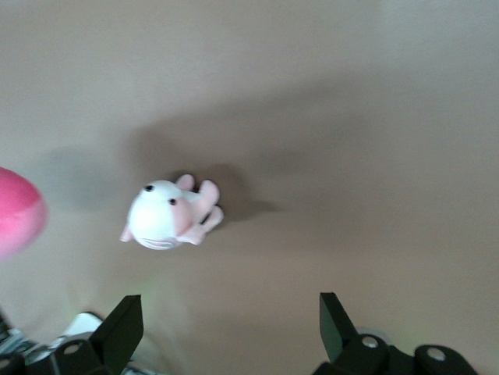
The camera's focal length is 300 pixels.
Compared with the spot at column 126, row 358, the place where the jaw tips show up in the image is higher.
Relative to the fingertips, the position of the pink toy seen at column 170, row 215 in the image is higher.
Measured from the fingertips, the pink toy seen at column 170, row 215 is 0.329m away.
